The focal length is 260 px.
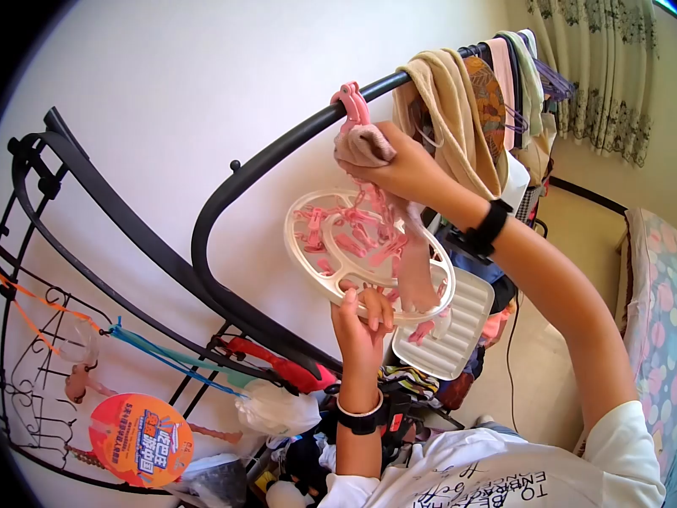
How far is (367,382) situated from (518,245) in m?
0.236

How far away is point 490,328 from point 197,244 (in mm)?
1180

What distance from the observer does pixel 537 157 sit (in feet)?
2.729

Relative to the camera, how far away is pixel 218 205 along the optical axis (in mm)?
226

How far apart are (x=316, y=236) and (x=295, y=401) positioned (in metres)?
0.332

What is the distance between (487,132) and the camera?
0.444 metres

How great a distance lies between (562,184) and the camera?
6.387ft

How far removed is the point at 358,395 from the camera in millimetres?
295

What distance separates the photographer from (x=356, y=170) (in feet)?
0.918

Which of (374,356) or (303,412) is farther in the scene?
(303,412)

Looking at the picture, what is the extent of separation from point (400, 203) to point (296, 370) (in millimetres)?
384

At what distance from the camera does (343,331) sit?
29.1 centimetres

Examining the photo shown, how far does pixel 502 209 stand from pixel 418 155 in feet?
0.342

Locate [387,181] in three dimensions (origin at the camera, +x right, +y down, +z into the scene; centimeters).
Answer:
(5.0, -7.8, 26.9)

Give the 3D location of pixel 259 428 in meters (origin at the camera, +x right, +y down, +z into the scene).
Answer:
(-0.174, 0.348, 0.432)

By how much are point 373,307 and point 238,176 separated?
200 millimetres

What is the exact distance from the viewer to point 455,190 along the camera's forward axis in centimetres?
23.3

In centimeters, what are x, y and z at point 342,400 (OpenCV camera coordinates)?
(0.0, 19.2, 30.7)

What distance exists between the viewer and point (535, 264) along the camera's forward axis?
192 millimetres
